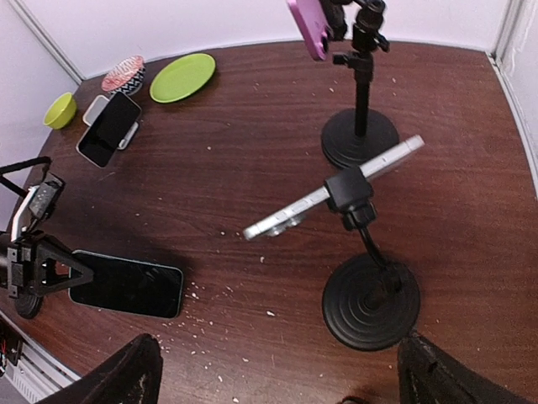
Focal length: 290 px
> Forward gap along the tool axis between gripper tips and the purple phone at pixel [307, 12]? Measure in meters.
0.173 m.
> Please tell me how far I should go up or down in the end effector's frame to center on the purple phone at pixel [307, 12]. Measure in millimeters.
Up by 146 mm.
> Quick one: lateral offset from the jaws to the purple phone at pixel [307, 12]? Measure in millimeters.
Right by 25 mm.
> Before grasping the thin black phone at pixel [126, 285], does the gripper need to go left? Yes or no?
Yes.
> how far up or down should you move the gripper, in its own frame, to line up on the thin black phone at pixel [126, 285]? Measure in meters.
Down by 0.134 m.
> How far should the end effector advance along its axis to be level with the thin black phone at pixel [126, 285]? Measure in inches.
7.0 in.
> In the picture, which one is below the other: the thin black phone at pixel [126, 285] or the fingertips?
The fingertips.
